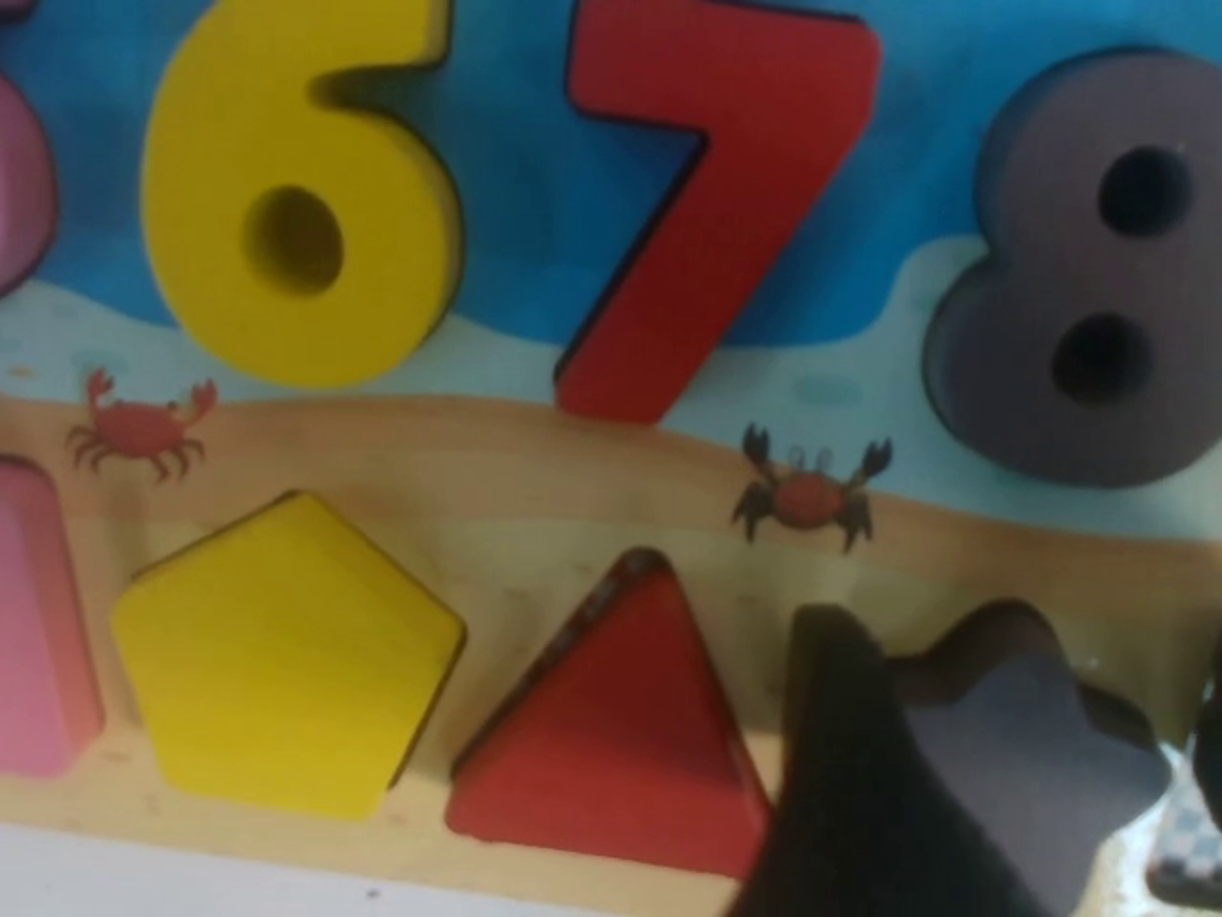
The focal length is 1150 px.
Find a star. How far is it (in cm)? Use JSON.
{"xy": [1022, 763], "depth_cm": 11.5}
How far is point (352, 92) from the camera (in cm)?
10.9
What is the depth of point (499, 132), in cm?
11.0
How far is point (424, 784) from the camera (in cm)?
13.5
